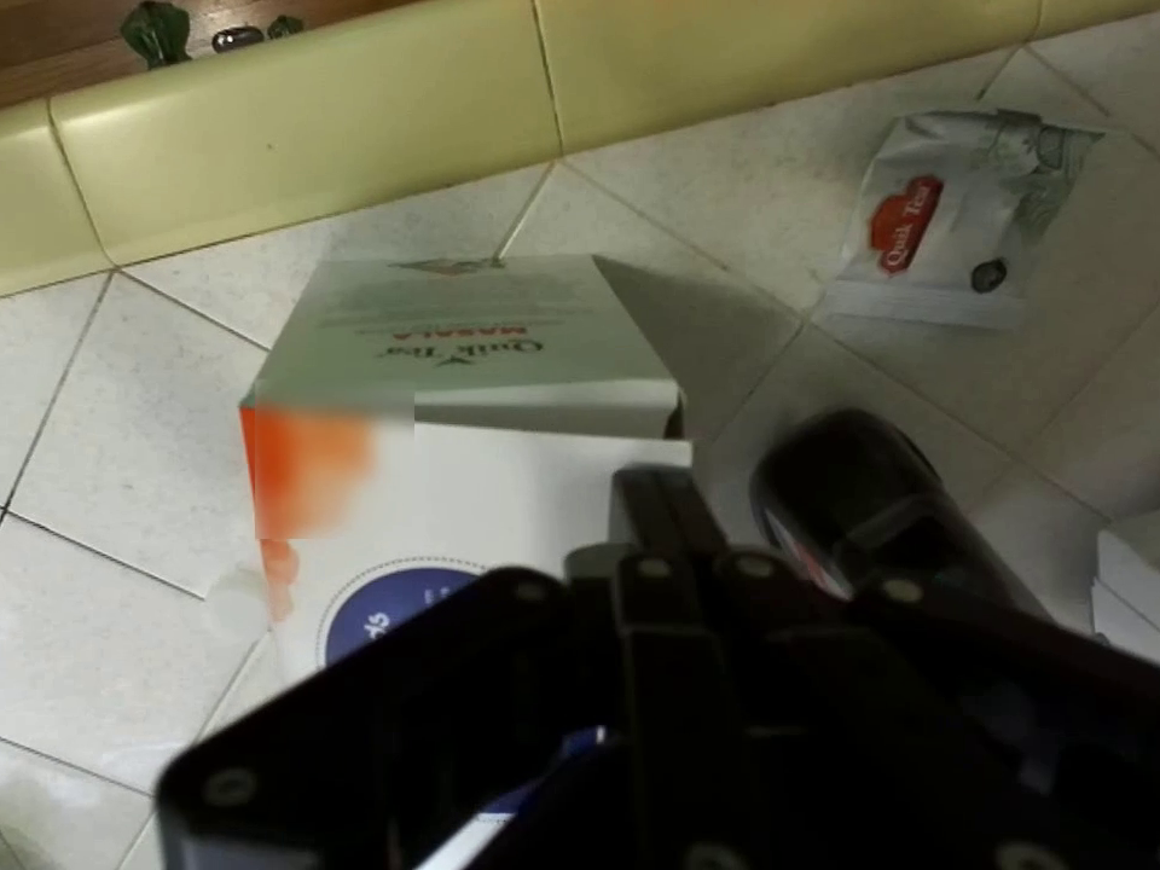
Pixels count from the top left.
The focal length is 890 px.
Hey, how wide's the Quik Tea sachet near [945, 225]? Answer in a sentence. The Quik Tea sachet near [945, 225] measures 2.6 in across.
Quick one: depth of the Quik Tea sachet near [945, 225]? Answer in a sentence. Seen from the camera, the Quik Tea sachet near [945, 225] lies at a depth of 11.8 in.
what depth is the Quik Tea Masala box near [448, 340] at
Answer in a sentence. Along the camera's viewing axis, the Quik Tea Masala box near [448, 340] is 8.5 in out.
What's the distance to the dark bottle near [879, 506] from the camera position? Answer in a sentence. The camera is separated from the dark bottle near [879, 506] by 10.7 in.
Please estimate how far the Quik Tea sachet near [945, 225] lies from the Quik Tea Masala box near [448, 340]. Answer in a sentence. Taking depth into account, the Quik Tea sachet near [945, 225] and the Quik Tea Masala box near [448, 340] are 7.5 in apart.
